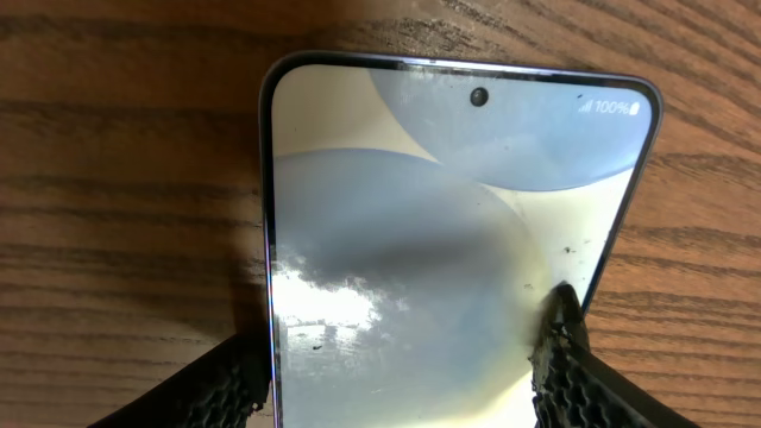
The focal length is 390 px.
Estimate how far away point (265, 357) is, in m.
0.097
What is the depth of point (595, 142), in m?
0.081
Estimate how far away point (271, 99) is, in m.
0.070
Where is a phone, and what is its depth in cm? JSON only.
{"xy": [453, 167], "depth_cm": 7.8}
